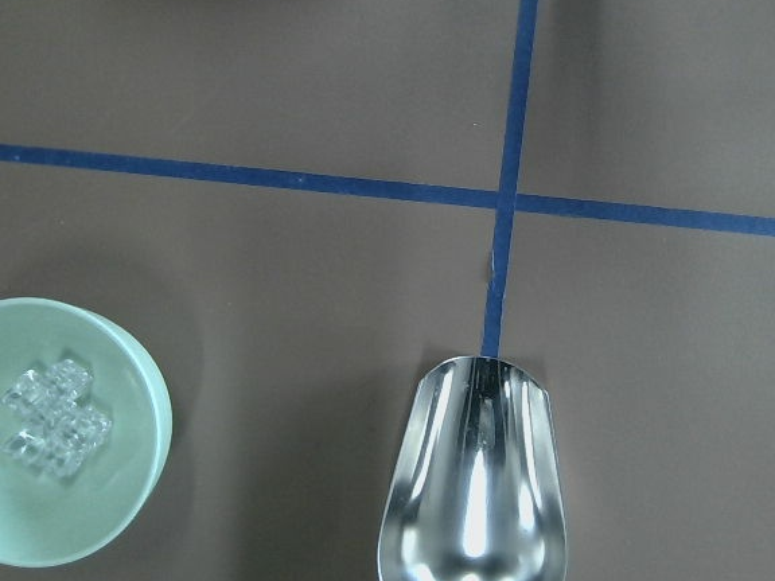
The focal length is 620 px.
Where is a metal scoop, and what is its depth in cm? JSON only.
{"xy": [474, 521], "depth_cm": 32.8}
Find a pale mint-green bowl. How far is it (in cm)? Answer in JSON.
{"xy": [55, 521], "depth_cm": 34.1}
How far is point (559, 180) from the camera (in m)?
0.349
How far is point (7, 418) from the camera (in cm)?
35.7
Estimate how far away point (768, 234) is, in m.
0.344
